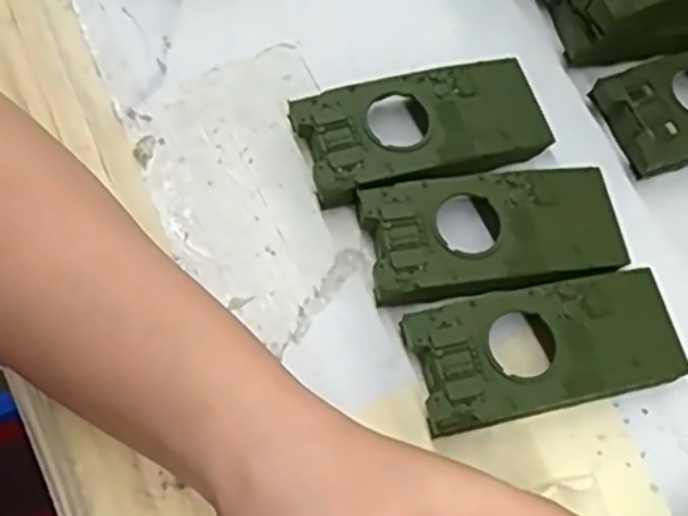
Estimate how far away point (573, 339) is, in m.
0.287
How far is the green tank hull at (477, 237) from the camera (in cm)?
31.2
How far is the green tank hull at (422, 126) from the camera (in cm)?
32.7
